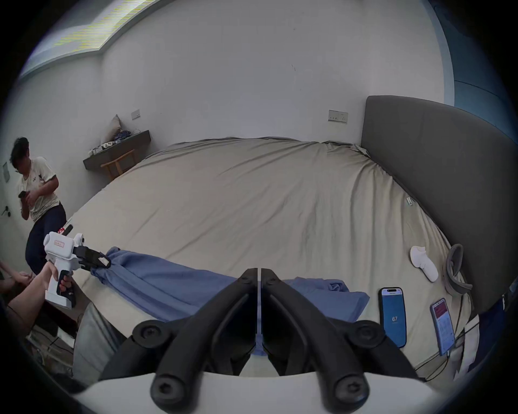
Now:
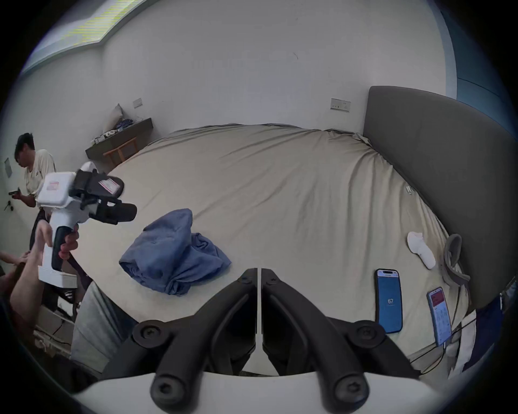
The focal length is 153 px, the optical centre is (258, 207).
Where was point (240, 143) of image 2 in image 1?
[239, 158]
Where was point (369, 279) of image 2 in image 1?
[374, 298]
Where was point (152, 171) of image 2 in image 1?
[150, 185]
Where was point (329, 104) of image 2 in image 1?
[327, 116]
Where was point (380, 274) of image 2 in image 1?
[384, 293]
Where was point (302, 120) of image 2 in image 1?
[301, 133]
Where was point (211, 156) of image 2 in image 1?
[210, 171]
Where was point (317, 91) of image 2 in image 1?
[315, 103]
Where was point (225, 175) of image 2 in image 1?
[225, 191]
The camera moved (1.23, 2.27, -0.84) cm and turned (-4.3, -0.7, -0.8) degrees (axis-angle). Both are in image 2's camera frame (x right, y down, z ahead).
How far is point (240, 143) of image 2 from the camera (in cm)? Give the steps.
In image 1: (239, 158)
Lens distortion: small
Corrected for the turn = (239, 158) rotated by (4.3, 0.7, 0.8) degrees = (241, 145)
Shift in y = 145 - 143 = 2 px, too small to triangulate
Estimated depth ≈ 87.1 cm
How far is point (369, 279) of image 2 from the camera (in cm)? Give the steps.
In image 1: (374, 298)
Lens distortion: too large to triangulate
Estimated depth ≈ 25.5 cm
